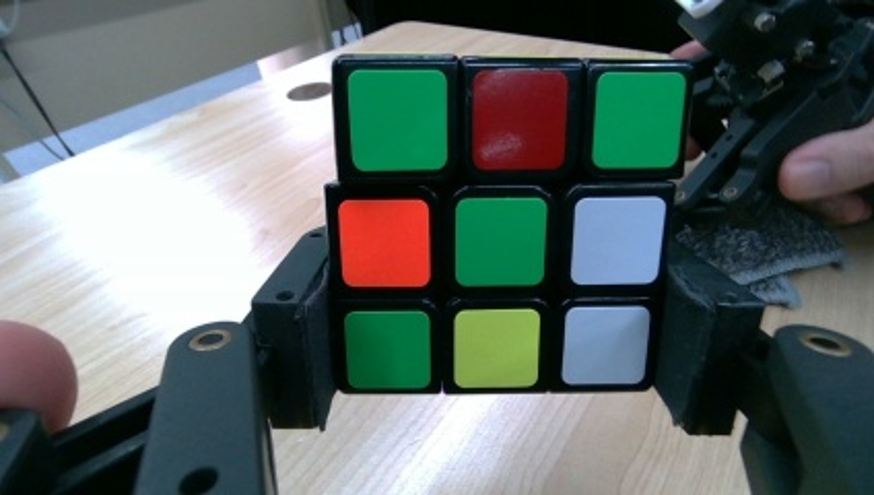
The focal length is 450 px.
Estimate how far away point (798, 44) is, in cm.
18.2
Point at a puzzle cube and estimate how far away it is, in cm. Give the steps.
Position in the image: (501, 221)
Edge pixels: (328, 224), (668, 224)
Size in the image = 668 - 328 = 340 px
Real size ≈ 6.1 cm
Distance from the camera = focal length · real size / size in the image = 450 · 6.1 / 340 = 8.1 cm
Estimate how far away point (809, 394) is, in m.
0.057
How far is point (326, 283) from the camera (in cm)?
8.4
